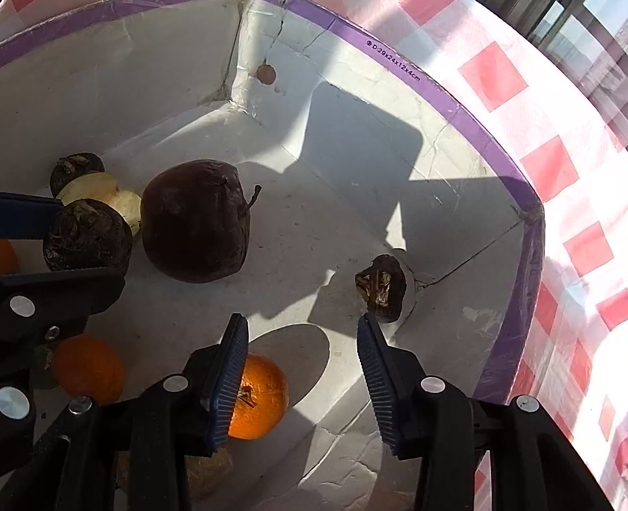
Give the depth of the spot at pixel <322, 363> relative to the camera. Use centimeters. Its depth is about 18.9 centimeters.
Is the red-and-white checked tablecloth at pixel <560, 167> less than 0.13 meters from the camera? no
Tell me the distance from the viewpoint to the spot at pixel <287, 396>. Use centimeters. 14.7 centimeters.
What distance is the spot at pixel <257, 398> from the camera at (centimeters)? Looks like 13.4 centimeters.
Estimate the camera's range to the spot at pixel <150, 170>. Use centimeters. Somewhere near 20.8 centimeters.
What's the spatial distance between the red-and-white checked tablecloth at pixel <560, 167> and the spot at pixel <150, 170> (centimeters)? Close to 37.9 centimeters.
